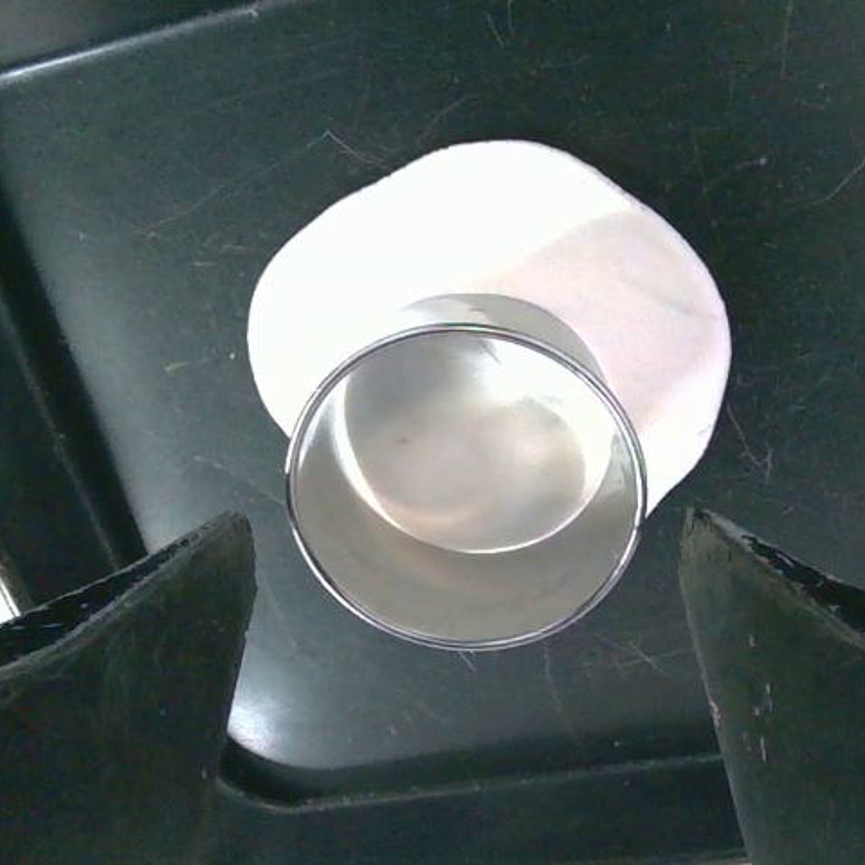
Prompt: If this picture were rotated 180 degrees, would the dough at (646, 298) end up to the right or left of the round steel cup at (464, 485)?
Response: left

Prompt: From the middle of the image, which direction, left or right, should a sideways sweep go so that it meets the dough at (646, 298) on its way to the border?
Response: right

